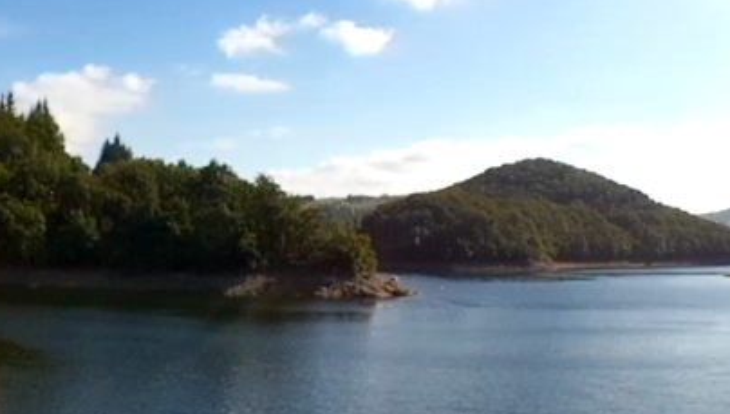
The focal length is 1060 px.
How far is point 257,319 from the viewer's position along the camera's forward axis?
7812 cm

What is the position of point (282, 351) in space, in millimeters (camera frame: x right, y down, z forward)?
(-4325, 7575, 56342)

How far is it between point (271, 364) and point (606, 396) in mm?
17105

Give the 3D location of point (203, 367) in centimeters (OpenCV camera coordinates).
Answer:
(-728, 721, 4829)

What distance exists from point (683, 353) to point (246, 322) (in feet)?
103

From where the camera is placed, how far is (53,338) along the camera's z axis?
58695mm

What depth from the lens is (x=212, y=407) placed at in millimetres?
37333

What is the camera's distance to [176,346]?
5718cm

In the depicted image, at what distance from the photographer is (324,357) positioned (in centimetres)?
5411

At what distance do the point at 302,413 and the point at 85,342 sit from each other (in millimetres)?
24388

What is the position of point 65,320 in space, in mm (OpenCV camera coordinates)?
(-19698, 7445, 70568)

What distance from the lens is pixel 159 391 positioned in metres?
40.8

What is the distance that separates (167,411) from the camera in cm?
3635

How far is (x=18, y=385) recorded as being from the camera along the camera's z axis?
134ft

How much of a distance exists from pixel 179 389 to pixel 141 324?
2961 cm

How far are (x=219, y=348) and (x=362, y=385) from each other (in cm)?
1567

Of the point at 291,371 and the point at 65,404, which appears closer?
the point at 65,404

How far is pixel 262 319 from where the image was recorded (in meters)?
78.4

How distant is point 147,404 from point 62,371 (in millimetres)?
8956
